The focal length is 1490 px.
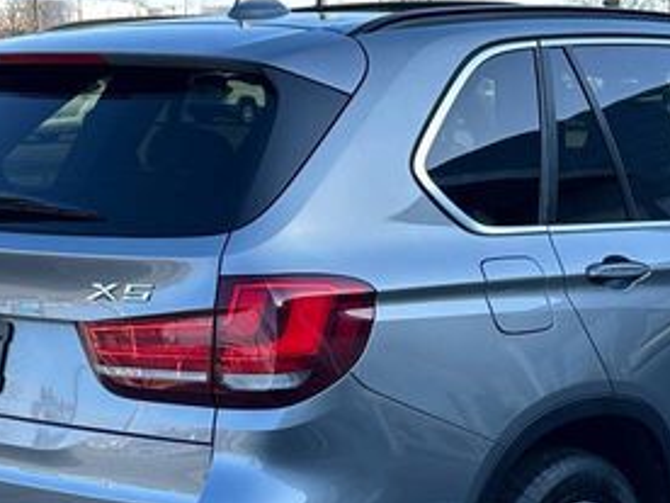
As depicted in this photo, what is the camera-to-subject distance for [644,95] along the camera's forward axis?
397 cm

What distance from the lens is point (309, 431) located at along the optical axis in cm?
290

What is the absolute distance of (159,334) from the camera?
2946 millimetres

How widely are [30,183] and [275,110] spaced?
0.59 m

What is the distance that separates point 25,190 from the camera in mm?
3320

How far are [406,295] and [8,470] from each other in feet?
2.98

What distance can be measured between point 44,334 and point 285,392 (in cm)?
55

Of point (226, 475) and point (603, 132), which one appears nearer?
point (226, 475)

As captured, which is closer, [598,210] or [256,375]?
[256,375]

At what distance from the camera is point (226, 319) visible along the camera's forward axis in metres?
2.90

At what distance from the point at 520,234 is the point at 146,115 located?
0.87m

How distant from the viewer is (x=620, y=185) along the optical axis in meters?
3.73

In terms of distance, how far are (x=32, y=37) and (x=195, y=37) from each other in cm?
54

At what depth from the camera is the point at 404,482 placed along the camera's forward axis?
3024mm

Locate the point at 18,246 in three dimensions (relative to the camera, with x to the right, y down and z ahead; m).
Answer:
(-0.65, -0.01, 3.15)

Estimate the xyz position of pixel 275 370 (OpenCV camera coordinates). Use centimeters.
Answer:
(-11, 23, 289)

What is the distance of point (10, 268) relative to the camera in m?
3.14

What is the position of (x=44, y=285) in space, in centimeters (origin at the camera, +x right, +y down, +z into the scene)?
(-59, 7, 308)

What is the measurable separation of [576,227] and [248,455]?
1079mm

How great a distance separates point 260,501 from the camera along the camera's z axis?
2872 mm

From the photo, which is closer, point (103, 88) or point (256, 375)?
point (256, 375)
